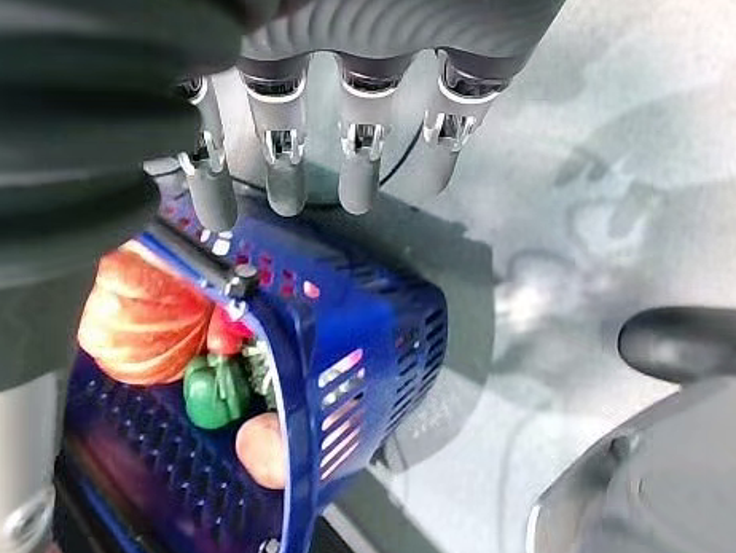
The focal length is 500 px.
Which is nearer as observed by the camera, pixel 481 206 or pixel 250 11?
pixel 250 11

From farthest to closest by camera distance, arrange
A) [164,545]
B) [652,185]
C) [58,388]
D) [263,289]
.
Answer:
[652,185], [164,545], [263,289], [58,388]

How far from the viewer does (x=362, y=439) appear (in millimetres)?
399

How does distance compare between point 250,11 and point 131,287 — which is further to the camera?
point 131,287

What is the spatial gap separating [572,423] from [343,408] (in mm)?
346

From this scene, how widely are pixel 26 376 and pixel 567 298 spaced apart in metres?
0.573

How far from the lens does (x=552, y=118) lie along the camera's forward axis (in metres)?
0.558

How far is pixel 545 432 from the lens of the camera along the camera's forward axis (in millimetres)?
602

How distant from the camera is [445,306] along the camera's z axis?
1.864 ft

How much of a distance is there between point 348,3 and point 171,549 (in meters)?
0.481

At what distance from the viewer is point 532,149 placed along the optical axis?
0.569m

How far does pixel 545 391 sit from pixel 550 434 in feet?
0.176

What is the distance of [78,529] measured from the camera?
438mm

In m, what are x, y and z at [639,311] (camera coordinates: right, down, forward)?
(0.270, 0.037, 0.533)

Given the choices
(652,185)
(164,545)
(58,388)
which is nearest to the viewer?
(58,388)

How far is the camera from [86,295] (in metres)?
0.062

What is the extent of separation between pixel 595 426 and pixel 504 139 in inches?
13.04

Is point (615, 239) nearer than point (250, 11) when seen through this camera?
No

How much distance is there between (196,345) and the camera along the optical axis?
553 mm

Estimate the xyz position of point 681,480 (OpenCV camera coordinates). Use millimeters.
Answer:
(116, 77, 194)

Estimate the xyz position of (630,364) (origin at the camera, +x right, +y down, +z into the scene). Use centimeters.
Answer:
(26.2, 9.0, 53.0)

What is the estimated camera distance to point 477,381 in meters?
0.629

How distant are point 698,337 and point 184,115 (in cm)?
53.1
